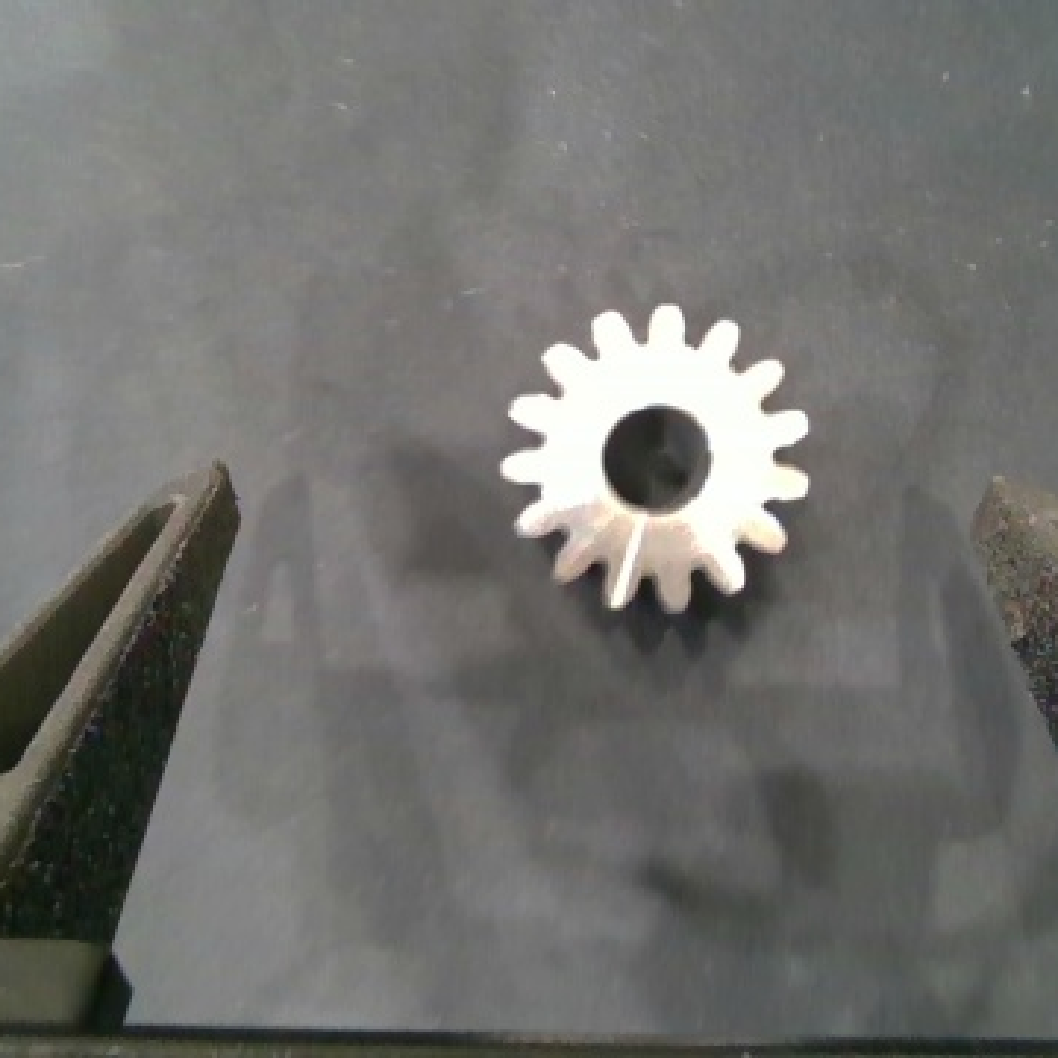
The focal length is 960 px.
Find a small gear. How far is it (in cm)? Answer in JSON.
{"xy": [653, 468], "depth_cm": 15.6}
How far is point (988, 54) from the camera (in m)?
0.15
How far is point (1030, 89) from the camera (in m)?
0.15
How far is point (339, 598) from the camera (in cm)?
16.1
